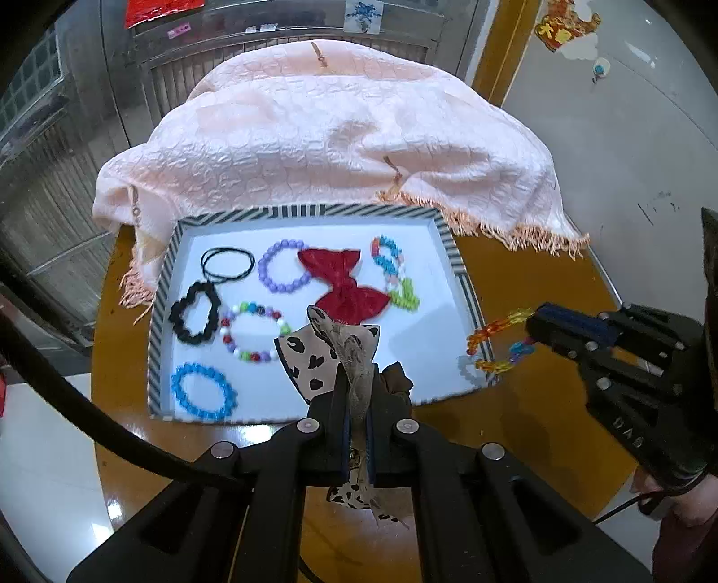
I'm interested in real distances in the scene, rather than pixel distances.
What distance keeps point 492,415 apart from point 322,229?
0.292 m

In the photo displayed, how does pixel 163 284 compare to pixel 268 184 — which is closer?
pixel 163 284

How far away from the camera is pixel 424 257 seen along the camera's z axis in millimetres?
334

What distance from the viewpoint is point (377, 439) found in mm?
73

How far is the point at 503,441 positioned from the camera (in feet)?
0.785

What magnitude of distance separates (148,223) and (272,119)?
0.189m

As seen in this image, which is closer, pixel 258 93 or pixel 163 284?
pixel 163 284

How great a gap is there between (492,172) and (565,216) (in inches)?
12.07

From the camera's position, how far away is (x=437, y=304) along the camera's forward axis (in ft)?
1.005

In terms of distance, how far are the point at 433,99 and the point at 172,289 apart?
443mm

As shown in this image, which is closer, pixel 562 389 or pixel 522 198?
pixel 562 389

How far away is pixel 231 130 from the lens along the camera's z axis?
24.7 centimetres

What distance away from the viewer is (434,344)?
28.3cm

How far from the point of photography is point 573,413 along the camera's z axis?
0.260 metres

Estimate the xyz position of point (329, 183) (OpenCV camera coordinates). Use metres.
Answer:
(-0.040, -0.156, 0.343)

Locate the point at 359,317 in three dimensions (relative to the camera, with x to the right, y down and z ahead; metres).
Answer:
(0.000, 0.016, 0.260)

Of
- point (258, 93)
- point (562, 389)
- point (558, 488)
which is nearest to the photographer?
point (558, 488)

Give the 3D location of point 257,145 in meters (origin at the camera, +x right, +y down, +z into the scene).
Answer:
(-0.114, -0.173, 0.257)

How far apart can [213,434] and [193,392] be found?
1.77 inches

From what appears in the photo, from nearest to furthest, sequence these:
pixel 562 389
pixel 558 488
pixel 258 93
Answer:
pixel 558 488 < pixel 562 389 < pixel 258 93

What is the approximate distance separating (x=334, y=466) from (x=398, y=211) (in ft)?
1.020

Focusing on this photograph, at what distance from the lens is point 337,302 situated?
10.30 inches

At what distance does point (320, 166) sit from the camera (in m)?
0.304
